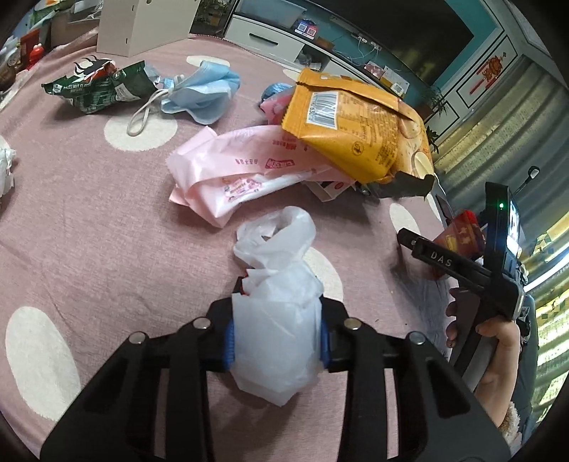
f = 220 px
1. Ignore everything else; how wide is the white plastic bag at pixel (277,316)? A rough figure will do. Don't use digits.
thirty-nine millimetres
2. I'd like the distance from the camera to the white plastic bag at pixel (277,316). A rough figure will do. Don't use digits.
eighty-four millimetres
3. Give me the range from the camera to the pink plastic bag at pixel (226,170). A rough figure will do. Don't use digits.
one hundred thirteen millimetres
